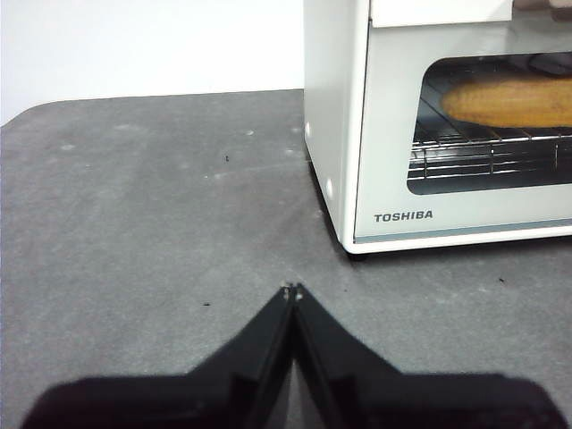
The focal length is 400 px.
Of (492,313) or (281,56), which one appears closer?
(492,313)

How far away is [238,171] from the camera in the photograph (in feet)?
1.486

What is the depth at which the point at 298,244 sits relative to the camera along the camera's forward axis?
33.9 cm

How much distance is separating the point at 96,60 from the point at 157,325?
1.815ft

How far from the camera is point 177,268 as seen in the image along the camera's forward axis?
317 millimetres

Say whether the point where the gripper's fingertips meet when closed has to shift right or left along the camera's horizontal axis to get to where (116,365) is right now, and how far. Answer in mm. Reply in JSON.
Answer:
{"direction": "left", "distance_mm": 107}

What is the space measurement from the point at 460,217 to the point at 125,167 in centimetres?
36.3

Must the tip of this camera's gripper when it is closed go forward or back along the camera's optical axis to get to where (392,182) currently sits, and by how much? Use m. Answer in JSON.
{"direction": "forward", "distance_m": 0.138}

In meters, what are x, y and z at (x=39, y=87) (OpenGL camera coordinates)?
(-0.418, 0.211, -0.673)

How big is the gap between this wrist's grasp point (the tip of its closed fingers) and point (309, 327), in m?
0.026

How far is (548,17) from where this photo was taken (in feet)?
0.688

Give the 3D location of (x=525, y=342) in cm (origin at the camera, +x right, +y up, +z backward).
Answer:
(14.4, -7.9, -25.2)

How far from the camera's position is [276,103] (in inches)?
25.56

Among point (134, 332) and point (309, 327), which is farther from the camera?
point (134, 332)

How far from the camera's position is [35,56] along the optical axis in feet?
2.119

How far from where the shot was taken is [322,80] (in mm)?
312

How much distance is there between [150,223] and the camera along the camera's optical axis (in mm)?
370

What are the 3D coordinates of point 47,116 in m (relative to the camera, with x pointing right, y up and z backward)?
(-0.378, 0.152, -0.629)

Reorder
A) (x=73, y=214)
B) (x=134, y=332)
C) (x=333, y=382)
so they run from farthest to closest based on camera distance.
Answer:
(x=73, y=214)
(x=134, y=332)
(x=333, y=382)

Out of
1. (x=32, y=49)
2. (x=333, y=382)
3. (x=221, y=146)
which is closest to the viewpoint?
(x=333, y=382)

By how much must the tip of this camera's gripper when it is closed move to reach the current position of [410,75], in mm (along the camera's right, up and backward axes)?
(64, 106, -100)

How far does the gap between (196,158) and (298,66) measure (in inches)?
12.04

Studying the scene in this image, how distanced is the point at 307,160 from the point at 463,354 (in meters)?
0.281

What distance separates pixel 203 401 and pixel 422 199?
0.794 feet

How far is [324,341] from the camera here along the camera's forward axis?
91 mm

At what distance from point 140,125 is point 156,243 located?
298 millimetres
